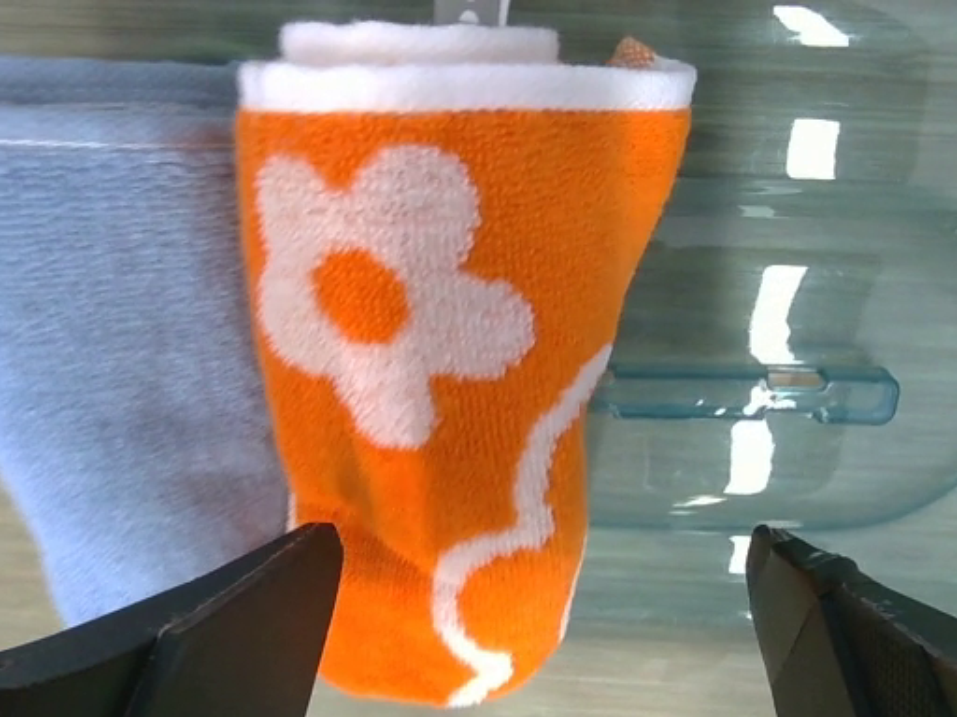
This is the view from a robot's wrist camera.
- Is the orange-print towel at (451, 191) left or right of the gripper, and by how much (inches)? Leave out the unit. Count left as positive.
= +0.5
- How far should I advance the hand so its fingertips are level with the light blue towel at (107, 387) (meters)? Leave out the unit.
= 0.015
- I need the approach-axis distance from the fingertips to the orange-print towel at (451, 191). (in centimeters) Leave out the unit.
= 1.8
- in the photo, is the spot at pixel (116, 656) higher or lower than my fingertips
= lower
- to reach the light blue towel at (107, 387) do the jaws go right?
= nope
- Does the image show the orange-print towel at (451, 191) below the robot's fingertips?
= nope
